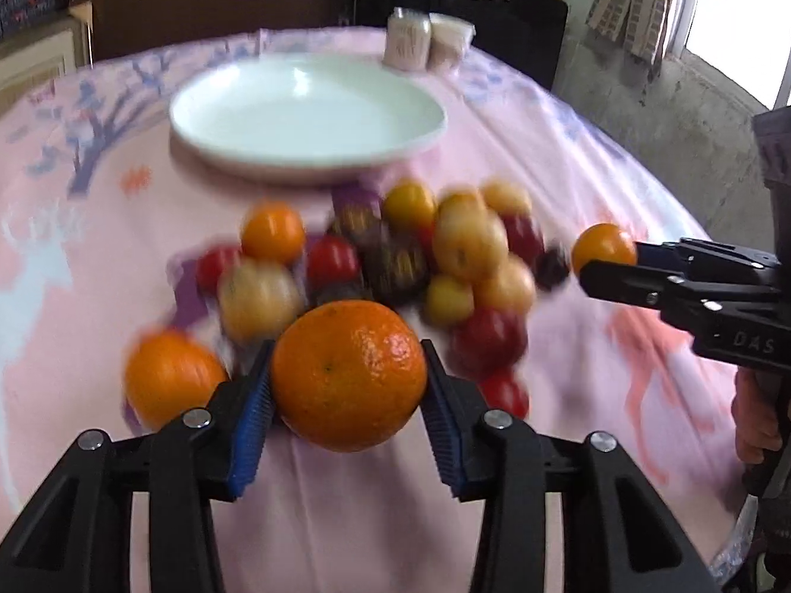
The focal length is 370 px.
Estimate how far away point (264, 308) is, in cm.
16.2
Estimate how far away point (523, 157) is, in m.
0.34
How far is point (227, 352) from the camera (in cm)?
17.6
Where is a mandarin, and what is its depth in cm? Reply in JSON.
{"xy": [349, 375], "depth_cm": 8.9}
